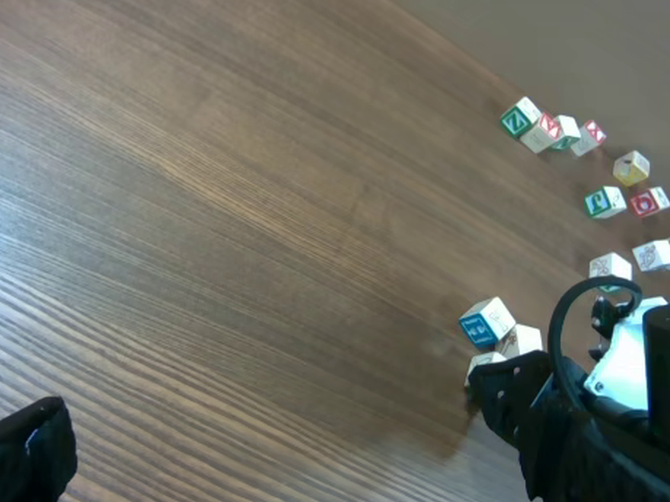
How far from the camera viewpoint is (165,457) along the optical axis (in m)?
0.28

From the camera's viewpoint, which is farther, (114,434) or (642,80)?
(642,80)

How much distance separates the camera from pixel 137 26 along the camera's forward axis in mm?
399

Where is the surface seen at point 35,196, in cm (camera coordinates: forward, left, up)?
(30.7, 20.3, 3.7)

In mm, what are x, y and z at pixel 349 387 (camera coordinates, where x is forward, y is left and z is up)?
(361, -10, -104)

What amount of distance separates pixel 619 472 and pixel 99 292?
30.5cm

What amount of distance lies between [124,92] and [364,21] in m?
0.30

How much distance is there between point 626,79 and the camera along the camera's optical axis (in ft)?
1.97

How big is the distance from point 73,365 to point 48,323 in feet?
0.10

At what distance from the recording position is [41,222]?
0.30 m

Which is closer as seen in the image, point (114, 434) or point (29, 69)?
point (114, 434)

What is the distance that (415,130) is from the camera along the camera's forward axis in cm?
50.9

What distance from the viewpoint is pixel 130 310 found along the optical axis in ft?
1.01

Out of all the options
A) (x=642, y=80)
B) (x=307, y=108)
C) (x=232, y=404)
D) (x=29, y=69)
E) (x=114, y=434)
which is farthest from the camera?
(x=642, y=80)

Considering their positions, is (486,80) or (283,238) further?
(486,80)

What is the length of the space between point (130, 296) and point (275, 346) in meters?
0.11

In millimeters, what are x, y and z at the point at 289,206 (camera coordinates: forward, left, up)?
(399, 39, 37)

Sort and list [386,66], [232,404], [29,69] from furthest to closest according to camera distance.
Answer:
[386,66] > [29,69] > [232,404]

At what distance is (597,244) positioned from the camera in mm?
582

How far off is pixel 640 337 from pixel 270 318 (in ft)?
0.80

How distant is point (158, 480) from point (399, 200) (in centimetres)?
31.0

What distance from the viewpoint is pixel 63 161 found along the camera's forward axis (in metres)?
0.33

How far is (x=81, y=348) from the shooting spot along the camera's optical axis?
28.6 centimetres
